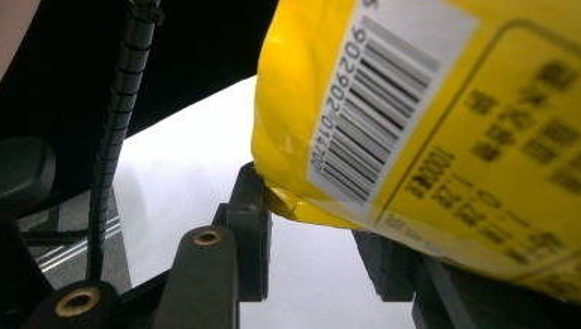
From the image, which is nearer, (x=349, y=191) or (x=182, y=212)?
(x=349, y=191)

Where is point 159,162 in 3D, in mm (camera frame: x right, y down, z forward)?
(-138, -2, 343)

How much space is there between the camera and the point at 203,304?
55 mm

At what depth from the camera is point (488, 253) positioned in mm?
64

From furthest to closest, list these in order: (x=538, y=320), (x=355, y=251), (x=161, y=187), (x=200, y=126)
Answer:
1. (x=200, y=126)
2. (x=161, y=187)
3. (x=355, y=251)
4. (x=538, y=320)

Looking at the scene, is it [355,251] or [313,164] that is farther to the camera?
[355,251]

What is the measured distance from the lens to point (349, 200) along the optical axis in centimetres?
8.4

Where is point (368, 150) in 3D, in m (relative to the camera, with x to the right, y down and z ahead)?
(0.016, -0.003, 0.069)

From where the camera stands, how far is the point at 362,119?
0.222ft

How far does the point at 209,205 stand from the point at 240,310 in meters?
0.101

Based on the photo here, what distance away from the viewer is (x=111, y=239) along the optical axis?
114.4 cm

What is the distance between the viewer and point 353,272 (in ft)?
0.721

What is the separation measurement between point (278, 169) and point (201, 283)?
34mm

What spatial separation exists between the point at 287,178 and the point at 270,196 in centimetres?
1.1

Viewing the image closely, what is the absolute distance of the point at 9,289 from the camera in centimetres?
29.6

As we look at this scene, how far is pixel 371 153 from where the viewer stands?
6.9 cm

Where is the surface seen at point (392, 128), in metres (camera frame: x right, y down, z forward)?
(0.020, -0.007, 0.063)

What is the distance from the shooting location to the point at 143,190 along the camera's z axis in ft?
1.054

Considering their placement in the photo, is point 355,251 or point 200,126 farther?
point 200,126

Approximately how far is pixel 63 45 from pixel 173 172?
0.768 meters

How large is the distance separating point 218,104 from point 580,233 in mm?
370

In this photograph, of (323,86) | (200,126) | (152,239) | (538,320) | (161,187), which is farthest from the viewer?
(200,126)

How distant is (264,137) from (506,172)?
5.6 centimetres
